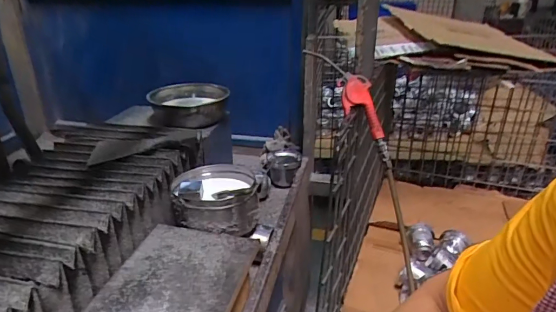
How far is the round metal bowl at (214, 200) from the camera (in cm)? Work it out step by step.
Edges: (171, 200), (259, 200)
True size ≈ 16.2 cm
Size in pixels = 259 − 171 = 88 px
Focal length ≈ 400 px
Depth = focal length × true size / size in pixels = 400 × 16.2 / 88 = 73.6 cm
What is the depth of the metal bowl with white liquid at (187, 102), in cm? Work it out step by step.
Edges: (145, 96), (229, 96)
True size ≈ 20.2 cm
Size in pixels = 229 − 145 = 84 px
Depth = focal length × true size / size in pixels = 400 × 20.2 / 84 = 96.2 cm
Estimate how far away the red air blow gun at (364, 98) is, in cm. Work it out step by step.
Edges: (356, 74), (374, 139)
True size ≈ 12.4 cm
Size in pixels = √((374 − 356)² + (139 − 74)²) = 67 px
Depth = focal length × true size / size in pixels = 400 × 12.4 / 67 = 74.0 cm
